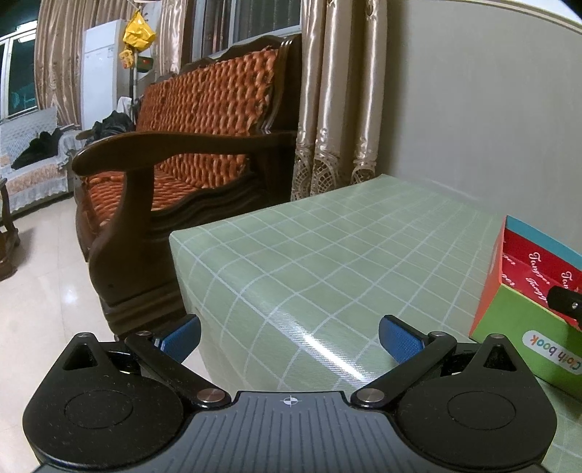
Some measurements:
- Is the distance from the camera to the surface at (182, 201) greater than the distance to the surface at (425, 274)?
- yes
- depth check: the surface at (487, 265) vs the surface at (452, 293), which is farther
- the surface at (487, 265)
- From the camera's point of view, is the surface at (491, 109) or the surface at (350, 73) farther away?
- the surface at (350, 73)
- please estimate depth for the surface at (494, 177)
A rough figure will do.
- about 490mm
